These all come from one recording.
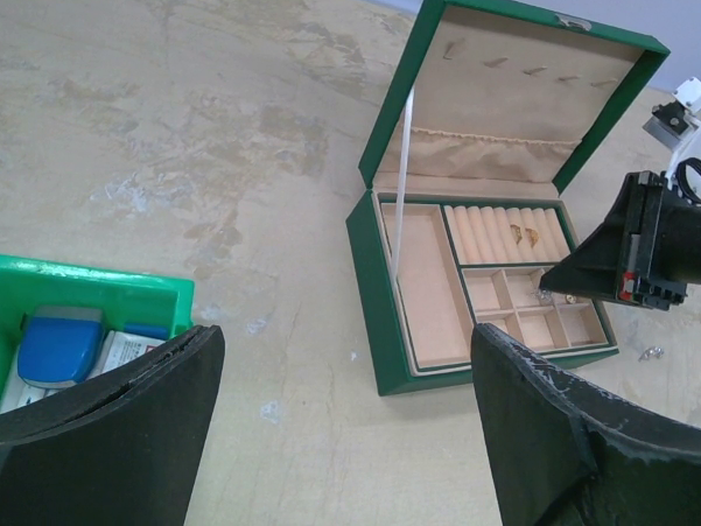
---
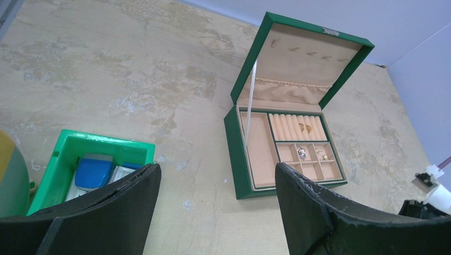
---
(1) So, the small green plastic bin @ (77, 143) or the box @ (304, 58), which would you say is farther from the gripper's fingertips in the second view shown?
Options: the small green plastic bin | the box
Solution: the box
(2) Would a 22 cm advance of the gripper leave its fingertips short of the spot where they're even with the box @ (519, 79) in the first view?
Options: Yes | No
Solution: Yes
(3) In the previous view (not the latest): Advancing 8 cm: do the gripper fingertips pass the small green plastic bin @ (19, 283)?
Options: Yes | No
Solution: No
